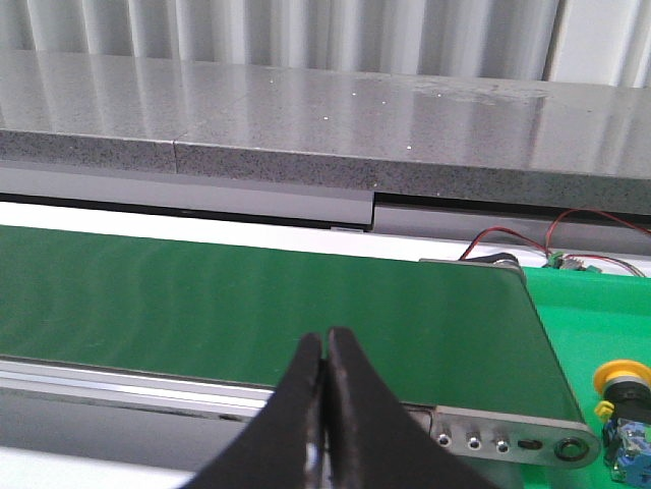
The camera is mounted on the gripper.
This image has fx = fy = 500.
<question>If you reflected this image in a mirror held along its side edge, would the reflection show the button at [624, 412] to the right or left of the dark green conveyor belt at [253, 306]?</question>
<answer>Left.</answer>
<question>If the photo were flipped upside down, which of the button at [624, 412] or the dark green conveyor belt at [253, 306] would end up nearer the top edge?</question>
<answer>The button.</answer>
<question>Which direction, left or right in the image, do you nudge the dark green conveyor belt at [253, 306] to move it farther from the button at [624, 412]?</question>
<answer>Left.</answer>
